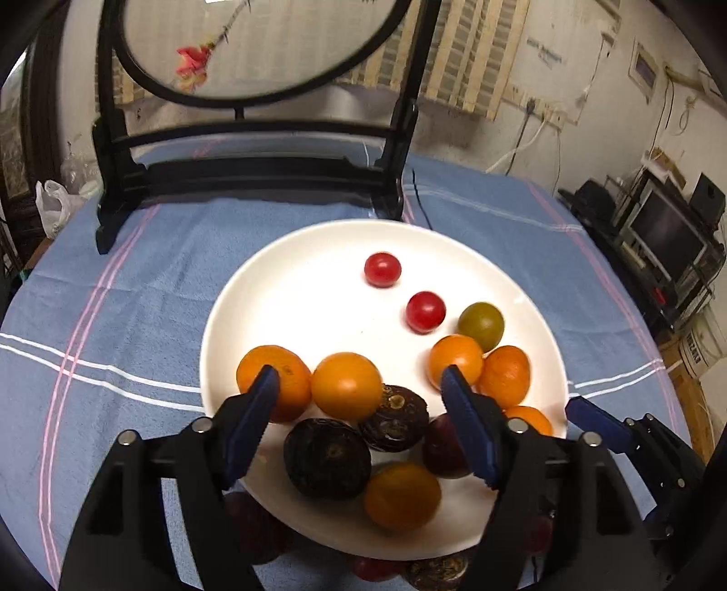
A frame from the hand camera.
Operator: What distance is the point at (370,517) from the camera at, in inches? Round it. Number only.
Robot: 4
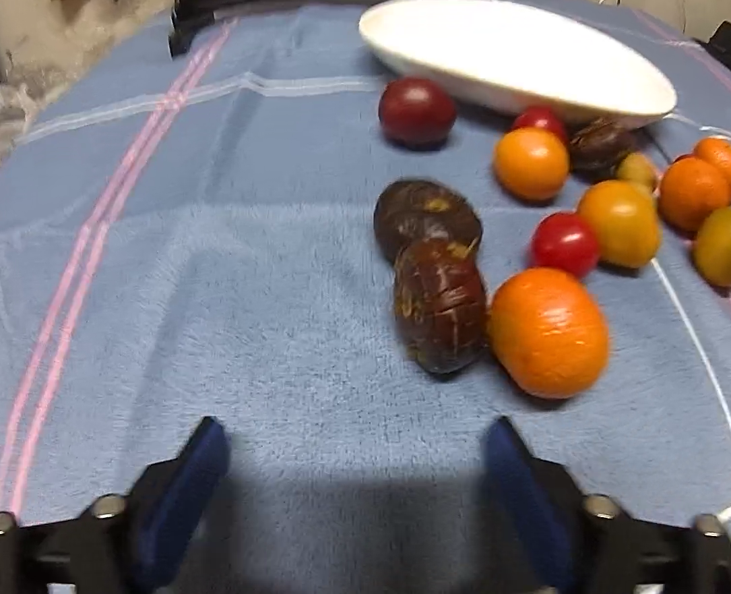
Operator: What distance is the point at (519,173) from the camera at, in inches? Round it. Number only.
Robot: 7
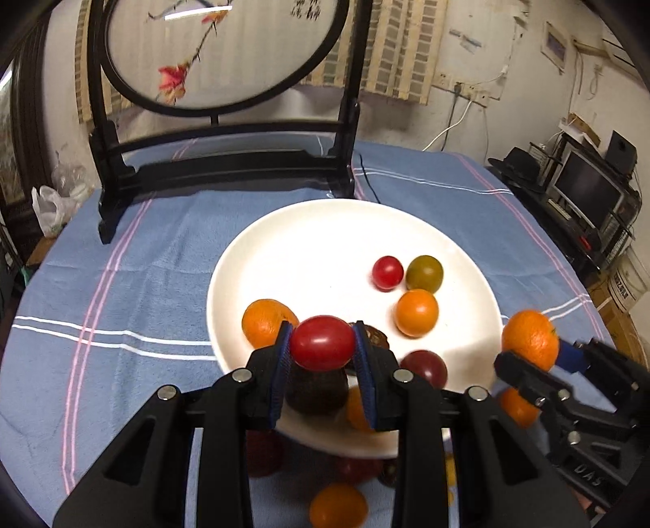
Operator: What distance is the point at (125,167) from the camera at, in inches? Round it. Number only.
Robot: 11
